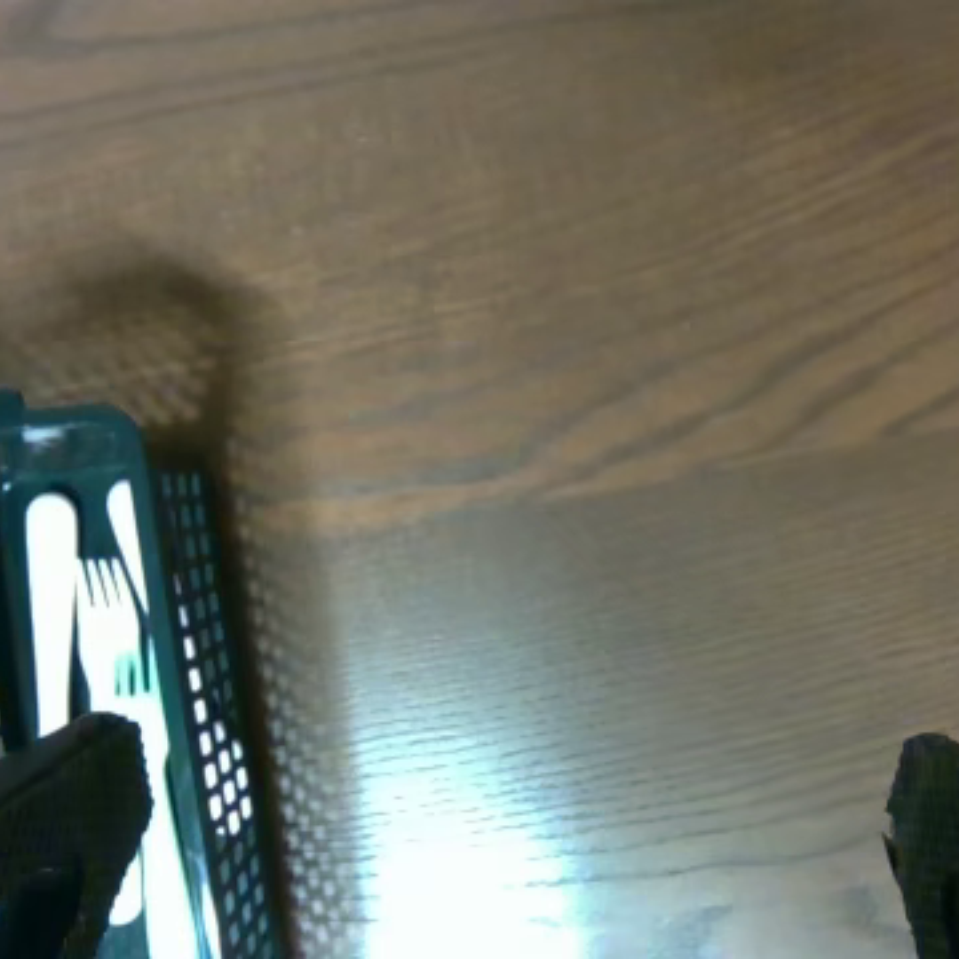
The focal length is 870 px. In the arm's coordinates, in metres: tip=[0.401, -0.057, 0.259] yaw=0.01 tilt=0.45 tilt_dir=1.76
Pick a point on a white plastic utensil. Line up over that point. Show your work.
White plastic utensil: pixel (49, 510)
Where the gripper would land: (568, 567)
Offset right in the picture ≈ -0.226 m
Offset up in the picture ≈ 0.022 m
Picture right, in the arm's axes = (cos(yaw), sin(yaw)) = (cos(0.01), sin(0.01)) = (1.000, 0.010)
Picture up, in the arm's axes = (-sin(yaw), cos(yaw)) = (-0.010, 1.000)
Move = offset right × picture right + offset up × picture up = -0.226 × (1.000, 0.010) + 0.022 × (-0.010, 1.000) = (-0.226, 0.020) m
Goal = tip + move = (0.401, -0.057) + (-0.226, 0.020) = (0.175, -0.037) m
Distance to move = √((-0.226)² + 0.020²) = 0.227 m
Lined up already (within 0.02 m)? 0.227 ≥ 0.02, so no
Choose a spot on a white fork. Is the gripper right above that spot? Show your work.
White fork: pixel (126, 675)
Where the gripper would land: (568, 567)
Offset right in the picture ≈ -0.189 m
Offset up in the picture ≈ -0.049 m
Picture right, in the arm's axes = (cos(yaw), sin(yaw)) = (cos(0.01), sin(0.01)) = (1.000, 0.010)
Picture up, in the arm's axes = (-sin(yaw), cos(yaw)) = (-0.010, 1.000)
Move = offset right × picture right + offset up × picture up = -0.189 × (1.000, 0.010) + (-0.049) × (-0.010, 1.000) = (-0.189, -0.051) m
Goal = tip + move = (0.401, -0.057) + (-0.189, -0.051) = (0.212, -0.108) m
Distance to move = √((-0.189)² + (-0.051)²) = 0.196 m
Lined up (within 0.02 m)? 0.196 ≥ 0.02, so no
